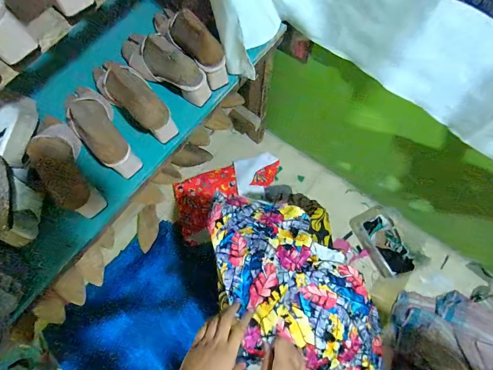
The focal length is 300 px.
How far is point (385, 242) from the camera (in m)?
1.09
